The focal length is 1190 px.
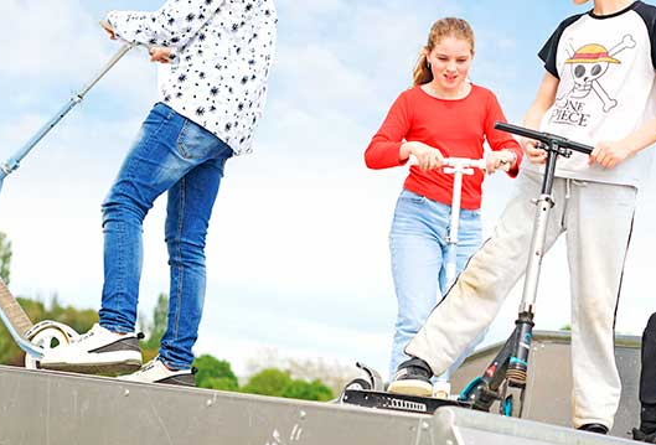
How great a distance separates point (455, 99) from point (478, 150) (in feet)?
0.77

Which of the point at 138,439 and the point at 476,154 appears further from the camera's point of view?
the point at 476,154

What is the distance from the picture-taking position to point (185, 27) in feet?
14.0

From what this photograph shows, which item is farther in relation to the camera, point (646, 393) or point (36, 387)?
point (646, 393)

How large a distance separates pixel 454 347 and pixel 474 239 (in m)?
1.10

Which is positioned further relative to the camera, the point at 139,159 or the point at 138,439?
the point at 139,159

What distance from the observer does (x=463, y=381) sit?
6.55 metres

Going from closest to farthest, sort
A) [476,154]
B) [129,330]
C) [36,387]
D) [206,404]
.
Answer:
1. [206,404]
2. [36,387]
3. [129,330]
4. [476,154]

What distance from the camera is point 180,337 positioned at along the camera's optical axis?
14.0 ft

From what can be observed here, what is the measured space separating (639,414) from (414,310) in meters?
1.28

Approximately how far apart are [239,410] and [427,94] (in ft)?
8.27

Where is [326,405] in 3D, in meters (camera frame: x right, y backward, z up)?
(0.00, -2.44, -0.38)

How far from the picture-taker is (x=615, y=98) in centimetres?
387

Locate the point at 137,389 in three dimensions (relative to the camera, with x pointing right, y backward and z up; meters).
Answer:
(-0.47, -3.01, -0.42)

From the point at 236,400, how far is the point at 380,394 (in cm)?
43

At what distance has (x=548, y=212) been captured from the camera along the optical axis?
3.56 m

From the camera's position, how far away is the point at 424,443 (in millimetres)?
2220

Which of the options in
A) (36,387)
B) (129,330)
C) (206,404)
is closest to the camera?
(206,404)

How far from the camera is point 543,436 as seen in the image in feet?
7.53

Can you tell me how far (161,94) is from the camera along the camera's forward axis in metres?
4.25

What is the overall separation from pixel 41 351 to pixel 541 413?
7.96 feet

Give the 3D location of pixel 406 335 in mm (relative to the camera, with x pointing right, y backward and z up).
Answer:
(299, -4550, -431)

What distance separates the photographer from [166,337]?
4.31 m
